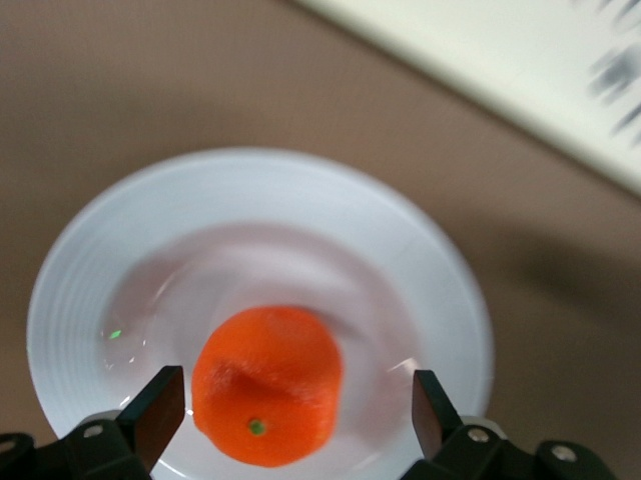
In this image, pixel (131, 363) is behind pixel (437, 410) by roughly 0.08 m.
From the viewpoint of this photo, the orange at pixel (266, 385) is 0.16 m away.
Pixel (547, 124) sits 0.18 m from the camera.
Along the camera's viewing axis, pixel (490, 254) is 0.20 m out.
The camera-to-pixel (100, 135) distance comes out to 0.18 m.
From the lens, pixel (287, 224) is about 0.17 m away.
